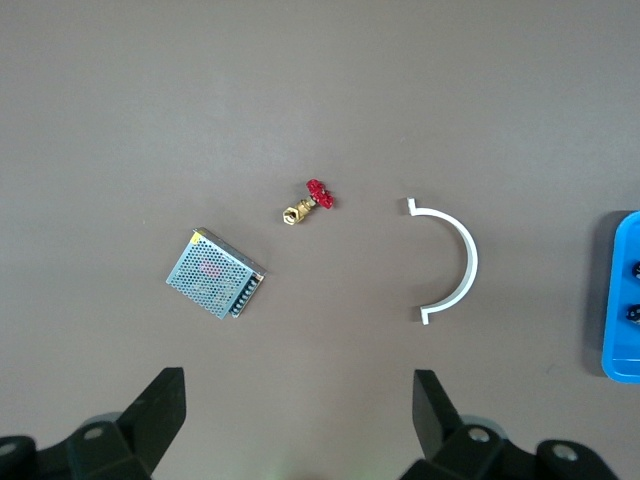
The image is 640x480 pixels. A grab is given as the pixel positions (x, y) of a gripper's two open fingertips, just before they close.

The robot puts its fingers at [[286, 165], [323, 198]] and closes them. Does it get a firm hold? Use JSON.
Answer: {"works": false, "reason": "finger_hits_object"}

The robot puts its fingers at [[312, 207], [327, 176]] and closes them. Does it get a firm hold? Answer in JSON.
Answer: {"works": true}

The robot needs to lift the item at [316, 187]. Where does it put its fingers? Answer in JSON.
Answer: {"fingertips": [[309, 202], [331, 185]]}

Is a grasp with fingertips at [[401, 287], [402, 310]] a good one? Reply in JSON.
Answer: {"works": false, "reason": "misses"}

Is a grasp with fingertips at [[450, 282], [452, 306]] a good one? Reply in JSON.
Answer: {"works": true}

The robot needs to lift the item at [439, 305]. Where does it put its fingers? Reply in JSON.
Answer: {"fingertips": [[459, 255], [480, 252]]}

